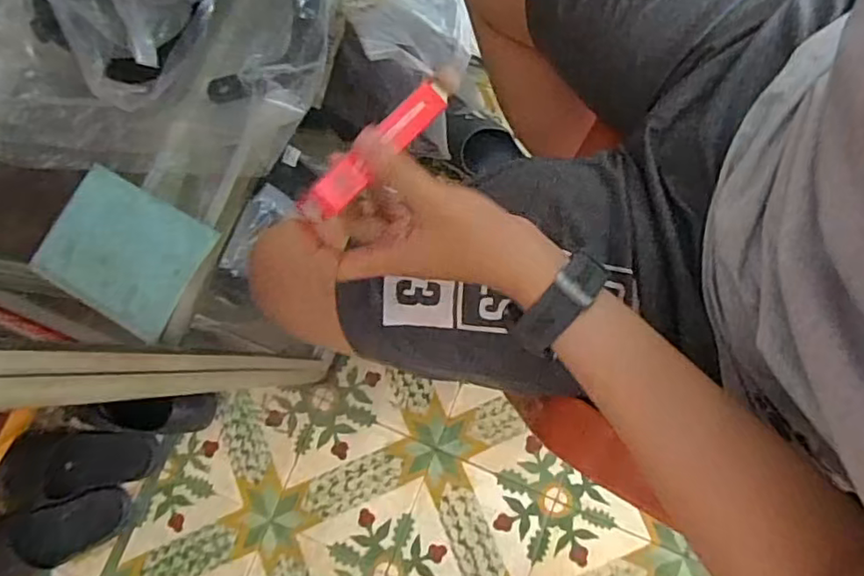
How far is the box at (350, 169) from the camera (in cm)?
34.9
